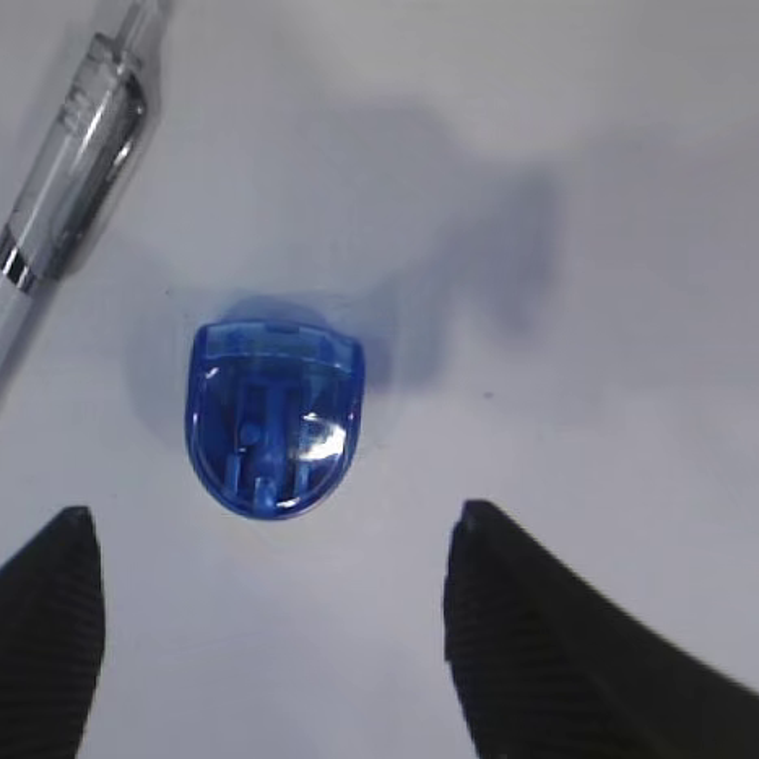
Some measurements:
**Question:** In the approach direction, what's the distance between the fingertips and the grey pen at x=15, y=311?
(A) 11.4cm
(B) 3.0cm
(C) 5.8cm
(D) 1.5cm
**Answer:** (C)

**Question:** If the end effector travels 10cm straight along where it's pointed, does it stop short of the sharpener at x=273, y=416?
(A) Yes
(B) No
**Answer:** (B)

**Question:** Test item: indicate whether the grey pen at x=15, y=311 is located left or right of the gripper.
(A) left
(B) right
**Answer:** (A)

